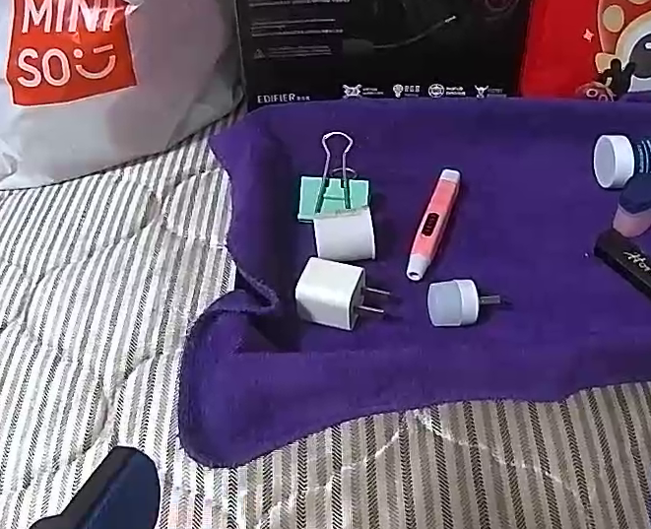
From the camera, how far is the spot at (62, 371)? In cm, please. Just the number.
30.7
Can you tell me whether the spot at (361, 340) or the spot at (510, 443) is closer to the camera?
spot at (510, 443)
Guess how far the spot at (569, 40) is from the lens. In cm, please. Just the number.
38.1
